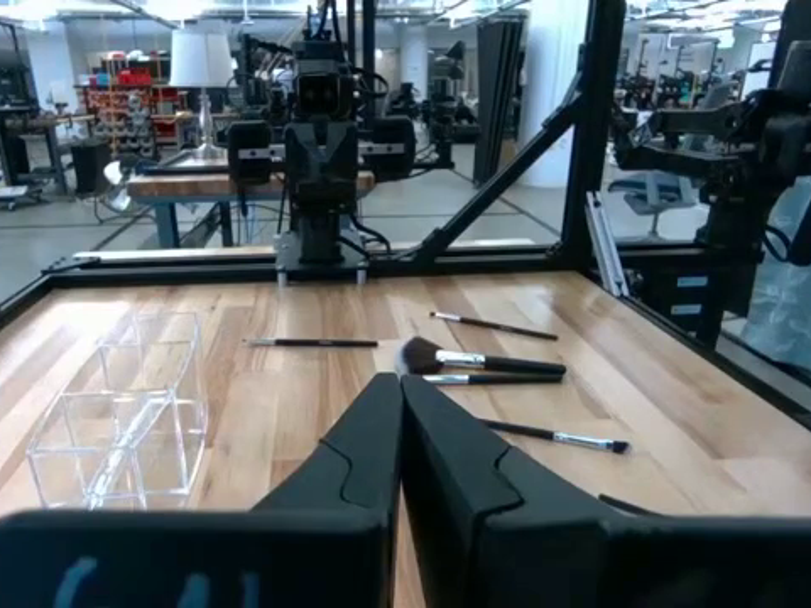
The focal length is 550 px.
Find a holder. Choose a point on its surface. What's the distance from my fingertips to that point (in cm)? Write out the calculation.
Where the fingertips would meet: pixel (407, 405), depth ≈ 11.0 cm
Holder: pixel (129, 424), depth ≈ 42.8 cm
Ahead = object depth − fingertip depth = 42.8 − 11.0 = 31.8 cm
Right of the fingertips ≈ -18.9 cm
Down from the fingertips ≈ 7.2 cm
Distance = √(ahead² + right² + down²) = √(31.8² + (-18.9)² + 7.2²) = 37.7 cm
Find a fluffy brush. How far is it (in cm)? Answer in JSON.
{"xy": [446, 357], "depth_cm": 50.8}
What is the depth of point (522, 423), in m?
0.42
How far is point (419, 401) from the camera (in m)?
0.09
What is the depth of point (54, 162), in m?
4.67
